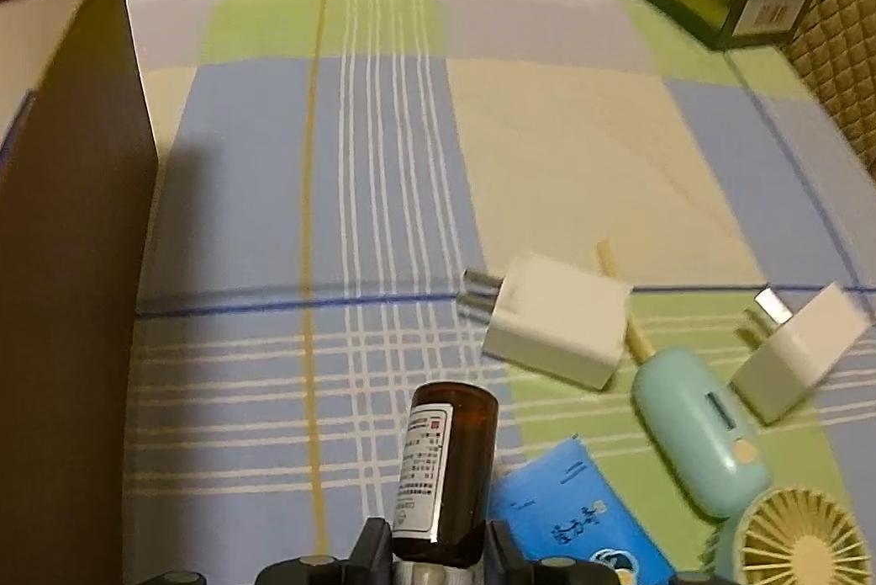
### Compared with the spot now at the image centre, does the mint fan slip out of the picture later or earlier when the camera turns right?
Later

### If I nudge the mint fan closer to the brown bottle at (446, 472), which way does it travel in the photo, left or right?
Left

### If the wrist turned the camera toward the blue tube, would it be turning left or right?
Right

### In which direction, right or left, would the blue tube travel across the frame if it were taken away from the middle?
Right

